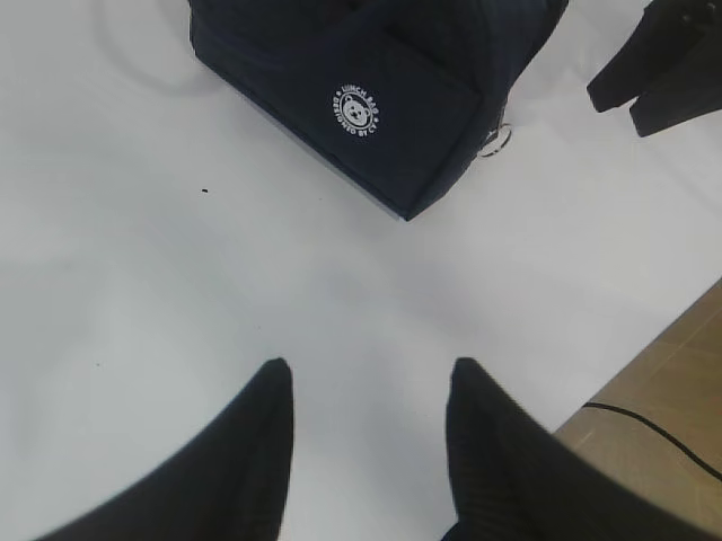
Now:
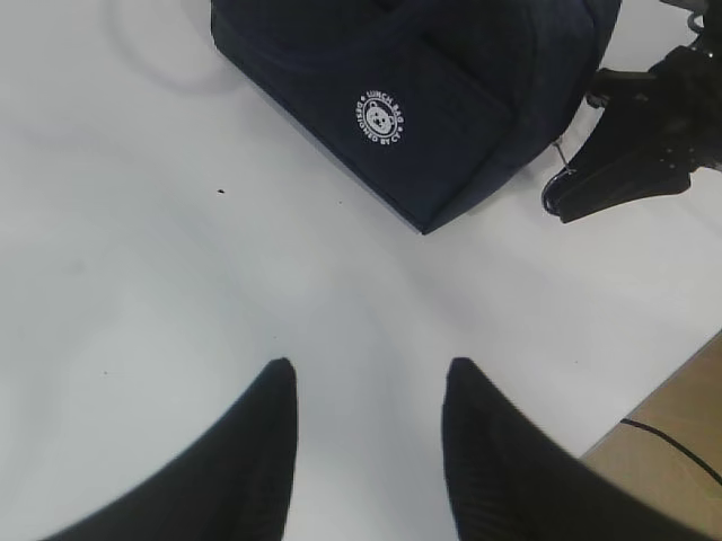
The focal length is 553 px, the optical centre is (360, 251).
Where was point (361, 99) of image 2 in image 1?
[337, 94]
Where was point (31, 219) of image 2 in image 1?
[23, 224]
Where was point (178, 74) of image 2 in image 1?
[161, 80]
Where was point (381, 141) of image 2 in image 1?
[359, 133]
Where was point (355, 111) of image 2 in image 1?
[333, 105]
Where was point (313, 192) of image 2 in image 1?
[296, 187]
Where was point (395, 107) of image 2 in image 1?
[369, 99]
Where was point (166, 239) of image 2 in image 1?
[156, 238]
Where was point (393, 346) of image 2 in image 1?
[380, 330]
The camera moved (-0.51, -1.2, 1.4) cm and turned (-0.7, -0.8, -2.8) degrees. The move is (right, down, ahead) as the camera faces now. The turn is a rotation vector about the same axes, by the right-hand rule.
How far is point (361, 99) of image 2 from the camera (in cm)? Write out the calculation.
Match in image 1: (337, 94)
Lens distortion: small
With the camera's turn undone = (337, 94) rotated by (0.7, 0.8, 2.8) degrees = (353, 86)
Parallax in y = 86 - 99 = -13 px
Pixels from centre = 86 - 251 = -165 px
Depth = (focal length * move down - pixels from centre * move ahead) / parallax = (553 * (-1.2) - (-165) * 1.4) / (-13) = (-663.6 - (-231)) / (-13) = -432.6 / (-13) = 33.3 cm
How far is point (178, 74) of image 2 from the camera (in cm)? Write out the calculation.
Match in image 1: (161, 80)
Lens distortion: small
With the camera's turn undone = (161, 80) rotated by (0.7, 0.8, 2.8) degrees = (178, 64)
Parallax in y = 64 - 74 = -10 px
Pixels from centre = 64 - 251 = -187 px
Depth = (focal length * move down - pixels from centre * move ahead) / parallax = (553 * (-1.2) - (-187) * 1.4) / (-10) = (-663.6 - (-261.8)) / (-10) = -401.8 / (-10) = 40.2 cm
